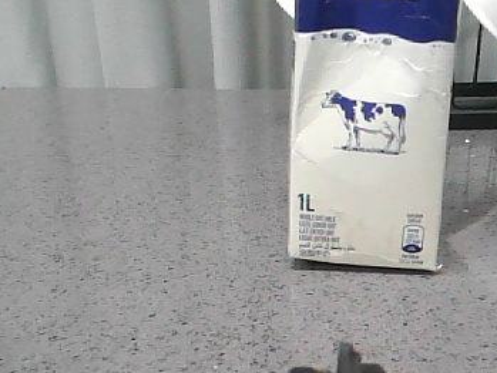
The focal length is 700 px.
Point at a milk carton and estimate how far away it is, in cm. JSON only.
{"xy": [376, 3], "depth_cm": 29.9}
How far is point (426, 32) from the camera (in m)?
0.30
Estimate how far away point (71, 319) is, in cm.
31.2
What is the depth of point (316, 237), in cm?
34.6
